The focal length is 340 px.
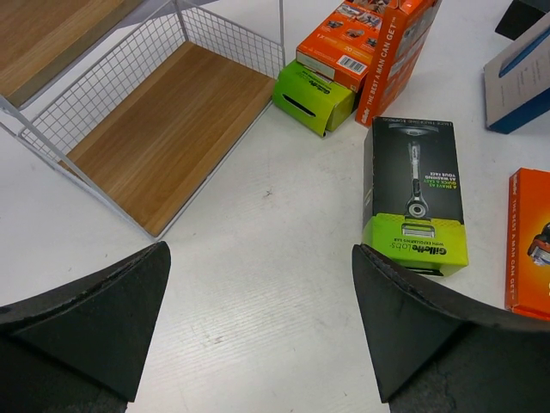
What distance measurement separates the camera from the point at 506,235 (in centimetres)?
40.1

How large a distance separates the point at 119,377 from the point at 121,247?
0.349 meters

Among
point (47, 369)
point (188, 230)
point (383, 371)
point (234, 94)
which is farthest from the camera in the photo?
point (234, 94)

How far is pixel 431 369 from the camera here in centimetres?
7.6

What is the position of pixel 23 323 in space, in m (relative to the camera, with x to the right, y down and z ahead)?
(-0.048, 0.022, 0.064)

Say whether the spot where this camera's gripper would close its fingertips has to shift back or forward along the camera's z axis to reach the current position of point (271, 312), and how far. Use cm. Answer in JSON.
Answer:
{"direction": "forward", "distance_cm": 23.0}

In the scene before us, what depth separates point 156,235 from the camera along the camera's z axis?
1.361ft

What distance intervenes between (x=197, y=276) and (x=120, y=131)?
244 mm

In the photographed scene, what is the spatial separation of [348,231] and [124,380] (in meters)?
0.340

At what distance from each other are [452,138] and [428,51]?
8.59 inches

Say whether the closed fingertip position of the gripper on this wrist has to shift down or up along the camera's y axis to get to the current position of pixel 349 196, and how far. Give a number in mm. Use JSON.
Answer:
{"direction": "up", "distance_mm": 35}

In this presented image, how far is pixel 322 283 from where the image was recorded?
39.0 cm

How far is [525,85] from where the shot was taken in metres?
0.409

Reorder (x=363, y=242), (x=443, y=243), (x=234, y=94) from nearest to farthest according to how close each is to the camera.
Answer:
(x=443, y=243) → (x=363, y=242) → (x=234, y=94)

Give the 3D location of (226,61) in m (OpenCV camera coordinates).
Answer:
(-0.073, -0.234, 0.528)

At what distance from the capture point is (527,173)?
0.407 metres

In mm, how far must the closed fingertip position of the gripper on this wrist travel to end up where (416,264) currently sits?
257

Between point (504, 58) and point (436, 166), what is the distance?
9.02 inches

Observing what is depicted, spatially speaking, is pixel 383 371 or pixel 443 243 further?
pixel 443 243

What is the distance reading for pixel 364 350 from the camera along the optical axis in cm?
35.8

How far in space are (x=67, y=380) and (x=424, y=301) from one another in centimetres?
8.6

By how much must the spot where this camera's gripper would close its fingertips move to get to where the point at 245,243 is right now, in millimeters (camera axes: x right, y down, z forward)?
(-29, 23, 266)

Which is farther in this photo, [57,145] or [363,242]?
[57,145]

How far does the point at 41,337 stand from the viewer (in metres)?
0.068

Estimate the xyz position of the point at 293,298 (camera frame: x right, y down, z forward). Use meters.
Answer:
(0.023, 0.100, 0.385)

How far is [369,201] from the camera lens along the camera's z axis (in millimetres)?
386

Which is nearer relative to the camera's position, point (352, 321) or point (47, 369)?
point (47, 369)
